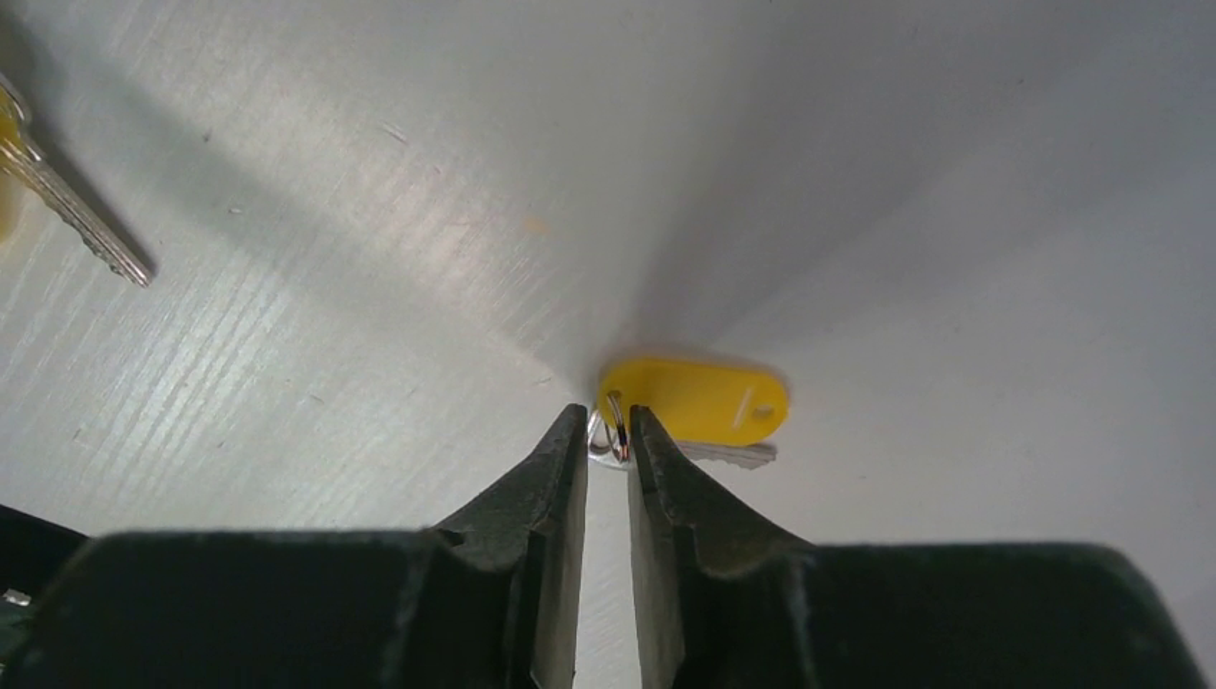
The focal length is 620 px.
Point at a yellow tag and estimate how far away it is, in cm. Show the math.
Position in the image: (703, 399)
Edge pixels: (598, 392), (788, 410)
Size in the image = √((788 - 598)² + (410 - 392)²) = 191 px
Real size ≈ 4.9 cm
Distance from the camera = focal length · real size / size in the image = 620 · 4.9 / 191 = 15.9 cm
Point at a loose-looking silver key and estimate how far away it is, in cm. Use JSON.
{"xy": [78, 216], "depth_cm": 12.1}
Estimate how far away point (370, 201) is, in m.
0.123
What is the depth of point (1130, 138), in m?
0.123
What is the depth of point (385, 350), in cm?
14.4
